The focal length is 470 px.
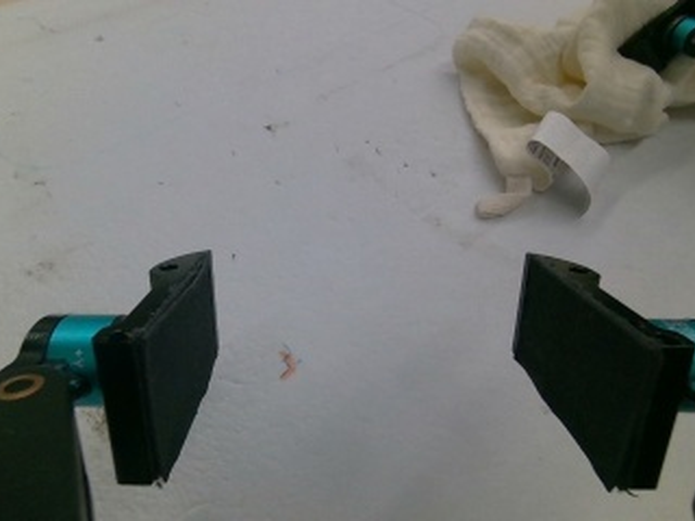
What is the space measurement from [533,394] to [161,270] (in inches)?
5.15

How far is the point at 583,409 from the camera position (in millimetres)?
84

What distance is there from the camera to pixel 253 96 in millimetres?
269

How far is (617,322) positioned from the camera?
0.077m

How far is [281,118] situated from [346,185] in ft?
0.210

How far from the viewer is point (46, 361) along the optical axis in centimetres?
7.4

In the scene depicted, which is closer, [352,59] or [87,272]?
[87,272]

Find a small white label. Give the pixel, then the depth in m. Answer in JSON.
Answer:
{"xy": [565, 153], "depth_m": 0.221}

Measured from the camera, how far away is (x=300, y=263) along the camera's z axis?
19.4cm

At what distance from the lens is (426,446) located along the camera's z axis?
151mm

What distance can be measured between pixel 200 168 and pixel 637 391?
20.4 cm

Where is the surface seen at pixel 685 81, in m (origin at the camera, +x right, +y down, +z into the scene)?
(0.180, -0.096, 0.260)

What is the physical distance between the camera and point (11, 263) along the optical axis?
0.603 ft

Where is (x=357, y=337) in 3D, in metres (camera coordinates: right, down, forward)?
(0.003, 0.028, 0.173)

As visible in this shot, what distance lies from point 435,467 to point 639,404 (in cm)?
8.8

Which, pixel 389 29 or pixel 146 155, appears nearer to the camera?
pixel 146 155

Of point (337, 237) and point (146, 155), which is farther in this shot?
point (146, 155)

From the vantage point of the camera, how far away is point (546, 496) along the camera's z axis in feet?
0.472
